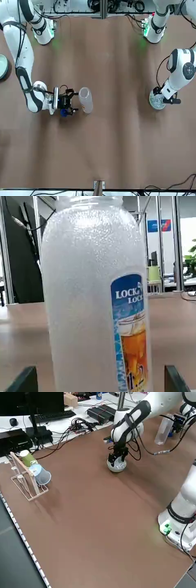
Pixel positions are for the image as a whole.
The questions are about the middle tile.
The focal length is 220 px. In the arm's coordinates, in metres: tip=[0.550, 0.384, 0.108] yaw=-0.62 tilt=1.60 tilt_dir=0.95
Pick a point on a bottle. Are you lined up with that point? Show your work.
Bottle: pixel (97, 296)
Going straight down, the gripper lands at: (102, 367)
Gap right in the image ≈ 0.000 m
Gap up in the image ≈ 0.001 m
Image right, in the arm's axes = (cos(yaw), sin(yaw)) = (cos(-0.62), sin(-0.62)) = (0.814, -0.581)
Image up, in the arm's axes = (-sin(yaw), cos(yaw)) = (0.581, 0.814)
Move = gap right × image right + gap up × image up = 0.000 × (0.814, -0.581) + 0.001 × (0.581, 0.814) = (0.001, 0.001) m
Target = tip + move = (0.550, 0.384) + (0.001, 0.001) = (0.551, 0.385) m
Length of the move = √(0.001² + 0.001²) = 0.001 m
Lined up (within 0.02 m)? 0.001 < 0.02, so yes
